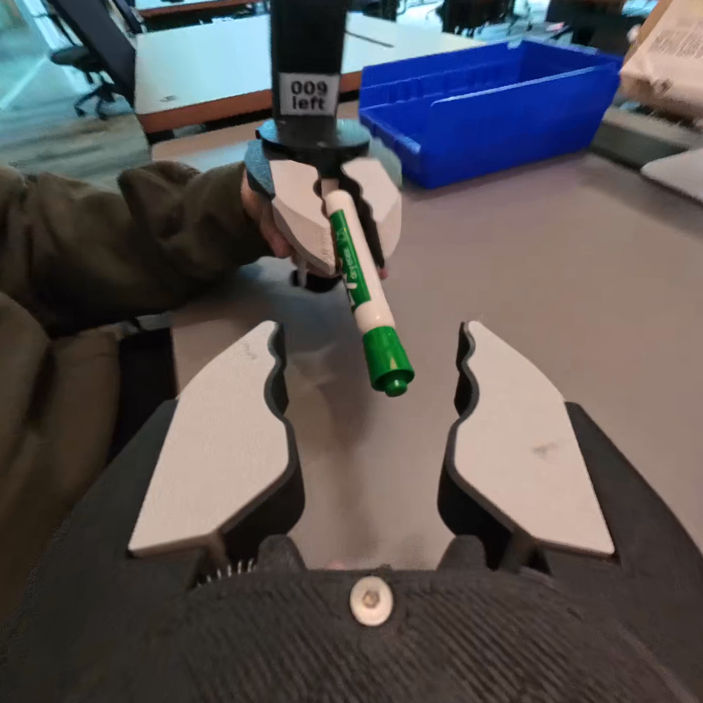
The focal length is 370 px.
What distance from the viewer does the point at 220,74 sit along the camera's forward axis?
32.74 inches

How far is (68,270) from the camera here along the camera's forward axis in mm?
339

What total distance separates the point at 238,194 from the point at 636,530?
0.329 metres

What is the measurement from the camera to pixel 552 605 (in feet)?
0.160

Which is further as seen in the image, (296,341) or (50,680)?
(296,341)

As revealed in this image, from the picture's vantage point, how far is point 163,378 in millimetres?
336

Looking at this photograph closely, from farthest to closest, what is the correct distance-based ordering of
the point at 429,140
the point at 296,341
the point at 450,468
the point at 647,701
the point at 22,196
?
the point at 429,140, the point at 22,196, the point at 296,341, the point at 450,468, the point at 647,701

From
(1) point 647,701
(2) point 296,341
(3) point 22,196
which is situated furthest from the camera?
(3) point 22,196

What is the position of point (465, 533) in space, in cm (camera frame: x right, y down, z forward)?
(2.3, 3.7, 7.3)

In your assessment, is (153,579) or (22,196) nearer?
(153,579)

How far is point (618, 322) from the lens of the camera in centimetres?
28.8

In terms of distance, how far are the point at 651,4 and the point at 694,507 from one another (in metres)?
2.309

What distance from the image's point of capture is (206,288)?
37.8cm

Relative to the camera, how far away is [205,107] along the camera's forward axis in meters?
0.692

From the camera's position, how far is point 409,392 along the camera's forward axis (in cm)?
26.8

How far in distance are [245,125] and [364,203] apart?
0.662 meters

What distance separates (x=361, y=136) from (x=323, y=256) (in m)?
0.121

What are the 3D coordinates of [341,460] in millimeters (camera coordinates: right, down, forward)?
(-6, 71, 240)

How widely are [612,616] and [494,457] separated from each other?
0.029 metres

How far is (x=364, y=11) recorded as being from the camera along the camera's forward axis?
12.759ft

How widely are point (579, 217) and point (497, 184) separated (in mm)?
116

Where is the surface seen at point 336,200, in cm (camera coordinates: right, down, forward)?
(-0.8, -8.2, 19.7)

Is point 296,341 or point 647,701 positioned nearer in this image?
point 647,701
